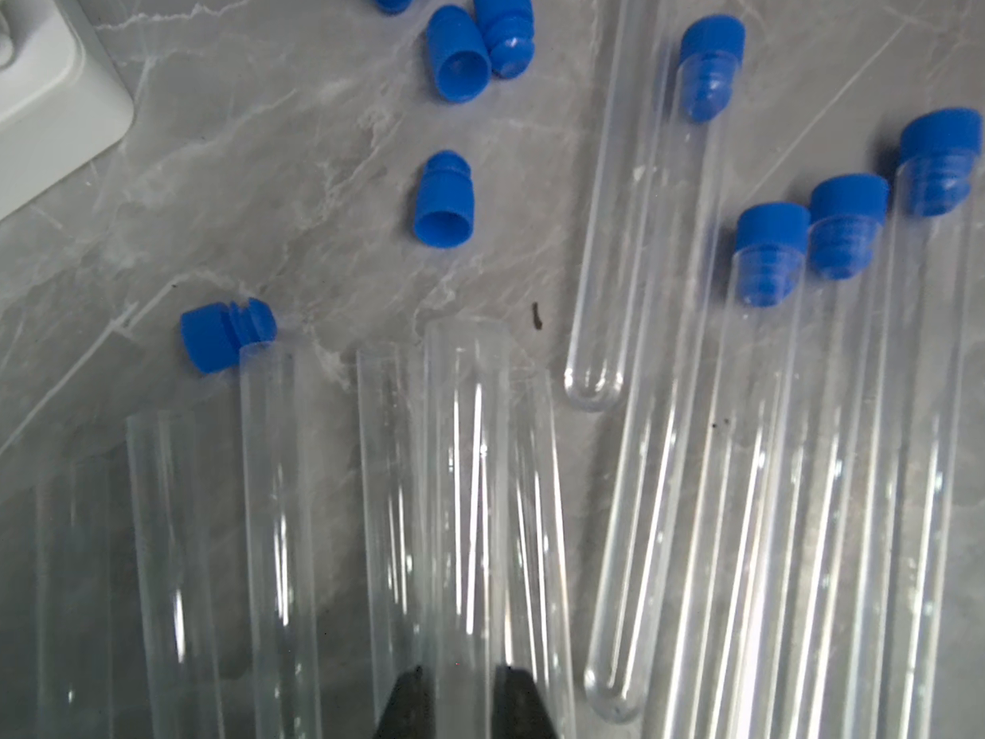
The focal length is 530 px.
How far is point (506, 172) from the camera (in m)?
0.147
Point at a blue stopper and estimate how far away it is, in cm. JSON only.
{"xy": [846, 198], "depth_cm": 12.6}
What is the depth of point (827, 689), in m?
0.122
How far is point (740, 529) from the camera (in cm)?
12.8
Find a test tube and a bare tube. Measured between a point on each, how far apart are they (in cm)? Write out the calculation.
Test tube: pixel (677, 281), depth ~ 13.9 cm
Bare tube: pixel (289, 733), depth ~ 13.0 cm
Gap across the image ~ 14.3 cm
Depth gap = 13.9 - 13.0 = 0.9 cm
Distance = sqrt(gap across the image**2 + depth gap**2) = sqrt(14.3**2 + 0.9**2) = 14.3 cm
